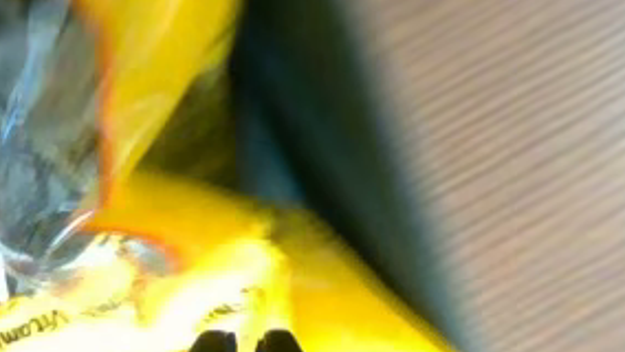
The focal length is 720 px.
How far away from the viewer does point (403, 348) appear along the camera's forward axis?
0.125m

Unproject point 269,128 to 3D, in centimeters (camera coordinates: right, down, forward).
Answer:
(-1.2, -1.2, 18.4)

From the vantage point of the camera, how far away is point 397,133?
0.199 m

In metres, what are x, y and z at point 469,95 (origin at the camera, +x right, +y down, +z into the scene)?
(0.044, -0.023, 0.205)

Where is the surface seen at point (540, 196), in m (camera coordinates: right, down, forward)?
(0.066, 0.006, 0.220)

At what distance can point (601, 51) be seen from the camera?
0.218 meters

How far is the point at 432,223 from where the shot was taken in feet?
0.686

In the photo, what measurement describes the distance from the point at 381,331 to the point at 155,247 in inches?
1.60

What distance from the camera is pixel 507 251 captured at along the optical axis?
220 mm

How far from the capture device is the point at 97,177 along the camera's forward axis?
11.0cm

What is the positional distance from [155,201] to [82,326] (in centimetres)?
2.8

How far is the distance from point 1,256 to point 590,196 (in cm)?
17.5

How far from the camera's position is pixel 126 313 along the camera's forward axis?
0.404 feet

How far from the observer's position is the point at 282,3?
18.1cm

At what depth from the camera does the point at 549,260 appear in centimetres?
22.6
